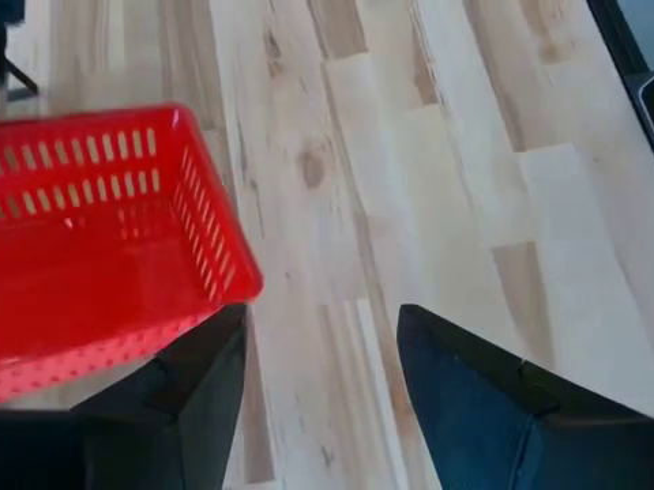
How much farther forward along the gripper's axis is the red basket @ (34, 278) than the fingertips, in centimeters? 18.7 centimeters
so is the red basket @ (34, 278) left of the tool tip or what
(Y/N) Y
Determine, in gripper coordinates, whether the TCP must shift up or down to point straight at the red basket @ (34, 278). down
